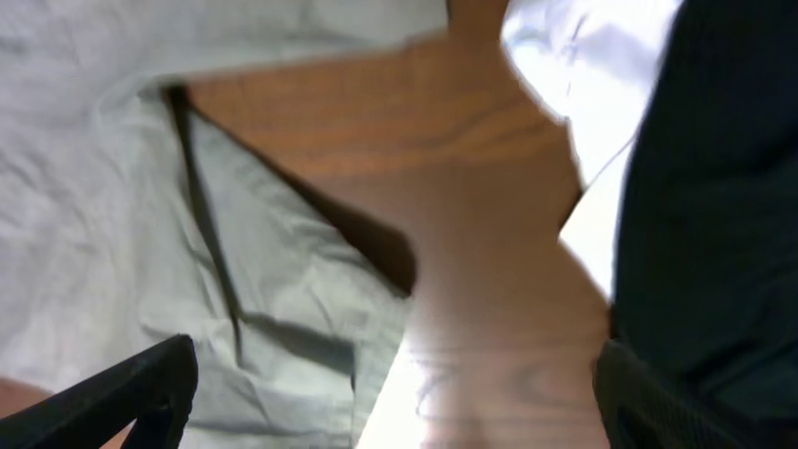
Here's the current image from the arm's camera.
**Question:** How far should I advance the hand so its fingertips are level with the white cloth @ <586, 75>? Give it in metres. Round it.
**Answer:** 0.24m.

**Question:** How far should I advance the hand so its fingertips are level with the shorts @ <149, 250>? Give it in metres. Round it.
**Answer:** 0.24m.

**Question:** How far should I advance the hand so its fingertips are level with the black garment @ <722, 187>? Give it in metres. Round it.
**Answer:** 0.19m.

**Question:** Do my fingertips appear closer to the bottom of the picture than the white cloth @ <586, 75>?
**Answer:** Yes.

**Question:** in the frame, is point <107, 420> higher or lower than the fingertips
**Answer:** Lower.

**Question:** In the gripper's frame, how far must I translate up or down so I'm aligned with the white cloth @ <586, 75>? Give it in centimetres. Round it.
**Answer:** Up 5cm.

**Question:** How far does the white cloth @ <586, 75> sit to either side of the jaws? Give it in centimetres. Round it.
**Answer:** Right 14cm.

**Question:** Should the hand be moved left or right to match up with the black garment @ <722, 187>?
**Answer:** Right.

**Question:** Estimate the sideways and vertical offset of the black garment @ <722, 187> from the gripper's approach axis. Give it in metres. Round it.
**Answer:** Right 0.22m; down 0.02m.

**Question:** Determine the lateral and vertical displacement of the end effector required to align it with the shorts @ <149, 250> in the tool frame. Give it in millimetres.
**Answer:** Left 220mm; down 99mm.

